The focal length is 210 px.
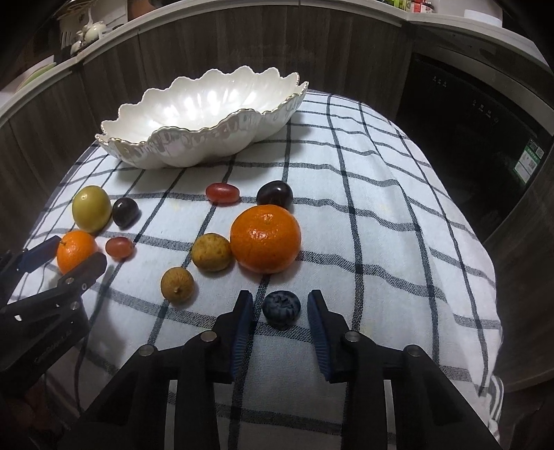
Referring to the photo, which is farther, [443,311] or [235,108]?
[235,108]

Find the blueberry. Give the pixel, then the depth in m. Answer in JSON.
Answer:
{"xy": [280, 307], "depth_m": 0.111}

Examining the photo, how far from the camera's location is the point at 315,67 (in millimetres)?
561

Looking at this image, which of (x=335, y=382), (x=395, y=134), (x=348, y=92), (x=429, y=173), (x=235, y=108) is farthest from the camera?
(x=348, y=92)

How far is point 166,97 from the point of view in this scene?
275mm

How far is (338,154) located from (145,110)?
31.3 cm

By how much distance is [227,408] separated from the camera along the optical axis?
0.087m

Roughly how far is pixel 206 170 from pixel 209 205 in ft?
0.180

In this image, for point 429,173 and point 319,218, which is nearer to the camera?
point 319,218

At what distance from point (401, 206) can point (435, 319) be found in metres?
0.099

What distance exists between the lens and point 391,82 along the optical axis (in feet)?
1.833

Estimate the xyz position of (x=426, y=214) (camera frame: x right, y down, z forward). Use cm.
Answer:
(13.6, -2.2, 16.3)

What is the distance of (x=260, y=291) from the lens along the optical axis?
131 mm

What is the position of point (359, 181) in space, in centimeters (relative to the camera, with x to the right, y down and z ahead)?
(7.7, -5.5, 19.2)

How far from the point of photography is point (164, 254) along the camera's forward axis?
5.79 inches

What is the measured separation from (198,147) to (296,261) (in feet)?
0.415

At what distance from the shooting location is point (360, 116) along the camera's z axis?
289mm

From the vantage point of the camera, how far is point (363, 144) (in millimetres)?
232
